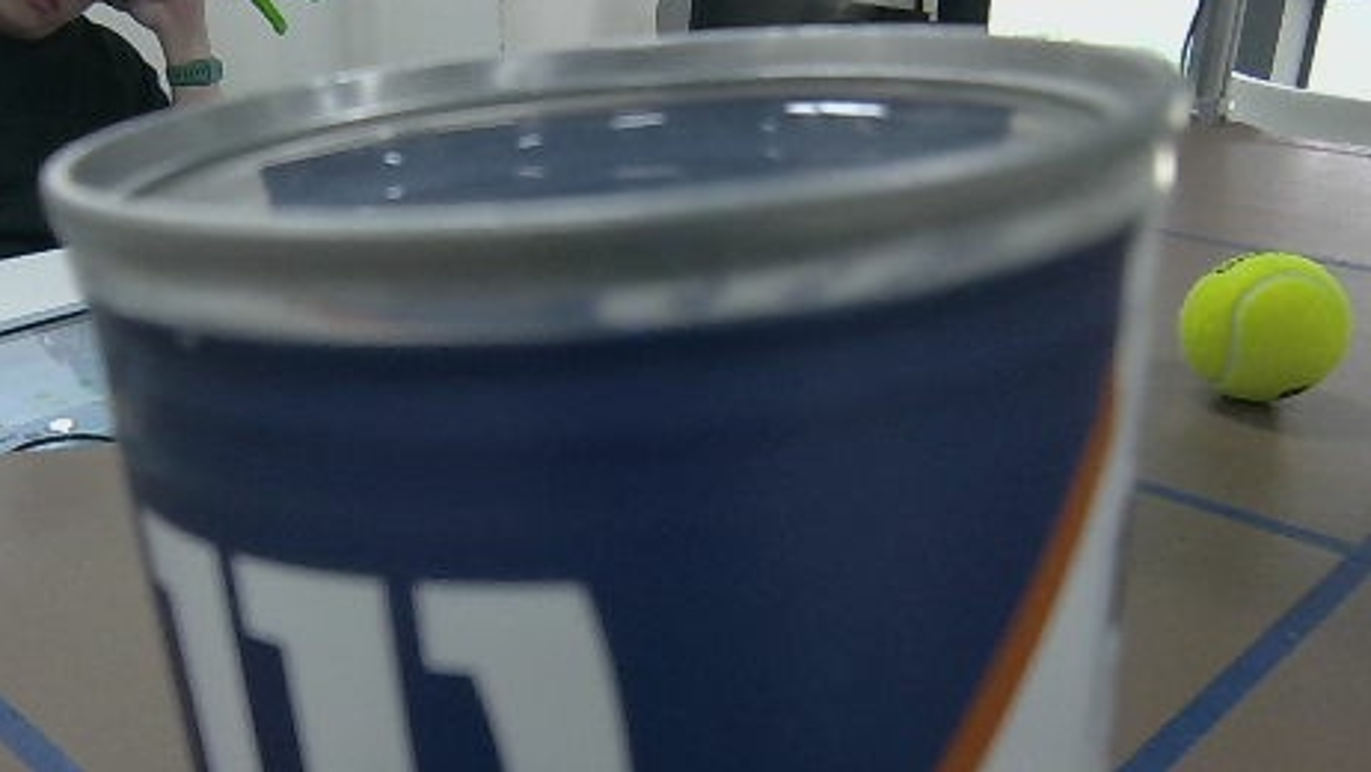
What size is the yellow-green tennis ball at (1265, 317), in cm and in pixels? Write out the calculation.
True size ≈ 6.3 cm
Edge pixels: (1265, 253), (1265, 399)
Size in pixels = 399 − 253 = 146 px
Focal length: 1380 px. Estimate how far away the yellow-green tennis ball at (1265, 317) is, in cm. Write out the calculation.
Depth = focal length × true size ÷ size in pixels = 1380 × 6.3 ÷ 146 = 59.5 cm
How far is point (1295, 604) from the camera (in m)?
0.461
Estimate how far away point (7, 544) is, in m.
0.500
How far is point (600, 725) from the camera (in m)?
0.132
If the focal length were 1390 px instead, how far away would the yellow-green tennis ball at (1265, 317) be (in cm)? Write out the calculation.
Depth = focal length × true size ÷ size in pixels = 1390 × 6.3 ÷ 146 = 60.0 cm
